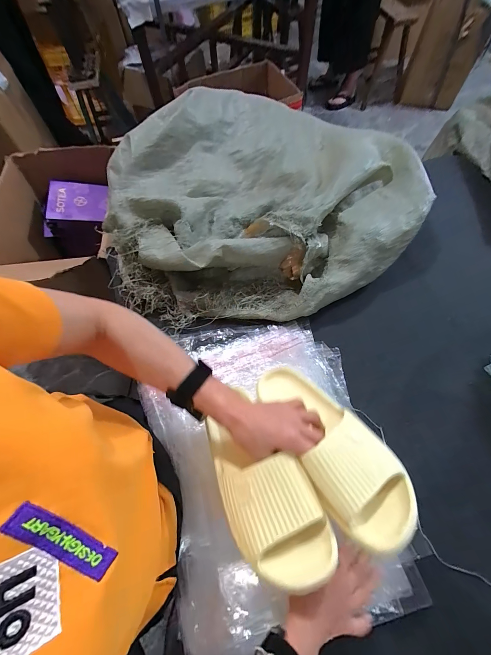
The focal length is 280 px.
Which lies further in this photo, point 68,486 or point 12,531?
point 68,486

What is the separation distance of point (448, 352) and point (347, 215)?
0.334 metres

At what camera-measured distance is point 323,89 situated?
2.069m

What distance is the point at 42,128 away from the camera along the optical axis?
1515 mm

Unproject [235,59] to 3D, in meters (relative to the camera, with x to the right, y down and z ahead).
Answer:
(-0.063, -1.696, 1.805)

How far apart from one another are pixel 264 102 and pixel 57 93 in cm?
213.6

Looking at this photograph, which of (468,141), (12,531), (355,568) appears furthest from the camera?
(468,141)

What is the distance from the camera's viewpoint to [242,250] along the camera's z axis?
0.544 metres

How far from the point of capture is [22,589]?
139 millimetres

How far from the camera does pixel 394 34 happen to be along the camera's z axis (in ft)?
6.044

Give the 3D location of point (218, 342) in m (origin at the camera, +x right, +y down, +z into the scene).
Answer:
(-0.055, 0.031, 0.573)

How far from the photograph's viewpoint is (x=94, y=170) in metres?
1.177

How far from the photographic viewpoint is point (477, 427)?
0.497 meters

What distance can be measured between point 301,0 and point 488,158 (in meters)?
1.541

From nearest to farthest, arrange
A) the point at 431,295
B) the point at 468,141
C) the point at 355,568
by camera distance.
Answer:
the point at 355,568 → the point at 431,295 → the point at 468,141

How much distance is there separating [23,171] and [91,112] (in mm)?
975

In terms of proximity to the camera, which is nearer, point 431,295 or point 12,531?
point 12,531

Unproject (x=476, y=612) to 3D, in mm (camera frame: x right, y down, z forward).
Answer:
(316, 391, 390)

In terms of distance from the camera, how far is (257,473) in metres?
0.323

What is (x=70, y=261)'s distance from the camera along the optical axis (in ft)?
2.951

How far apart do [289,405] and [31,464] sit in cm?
28.1

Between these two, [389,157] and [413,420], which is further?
[389,157]

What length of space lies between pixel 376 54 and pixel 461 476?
264.4 centimetres
